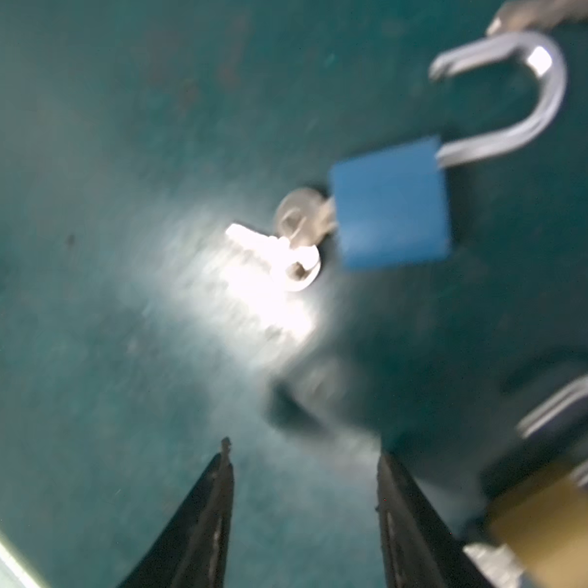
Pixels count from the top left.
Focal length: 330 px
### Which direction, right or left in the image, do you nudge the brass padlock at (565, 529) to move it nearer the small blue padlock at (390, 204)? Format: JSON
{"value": "left"}

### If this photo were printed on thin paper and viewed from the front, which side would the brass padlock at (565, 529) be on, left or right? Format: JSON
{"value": "right"}

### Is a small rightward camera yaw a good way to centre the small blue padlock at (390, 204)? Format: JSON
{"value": "yes"}

